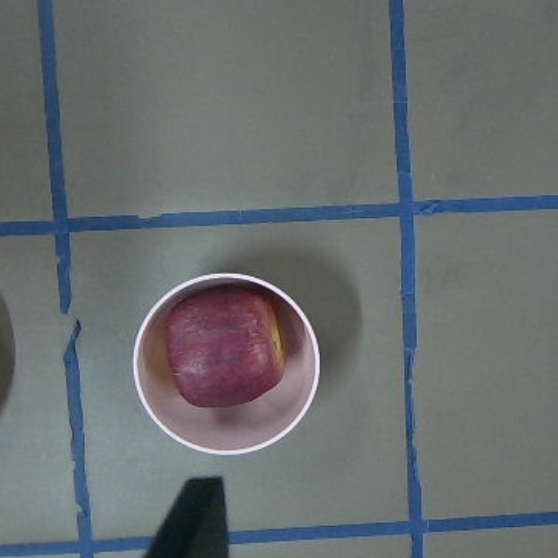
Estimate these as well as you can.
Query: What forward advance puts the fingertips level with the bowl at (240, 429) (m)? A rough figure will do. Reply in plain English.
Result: Along where the gripper points, the separation between its tips and the bowl at (240, 429) is 0.31 meters.
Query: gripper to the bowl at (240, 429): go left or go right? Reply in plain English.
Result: With respect to the fingers, the bowl at (240, 429) is located on the left.
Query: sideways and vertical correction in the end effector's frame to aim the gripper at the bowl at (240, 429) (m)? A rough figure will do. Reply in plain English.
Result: In the end effector's frame, pointing the fingers straight at the bowl at (240, 429) calls for a shift of 0.11 meters to the left and 0.11 meters down.
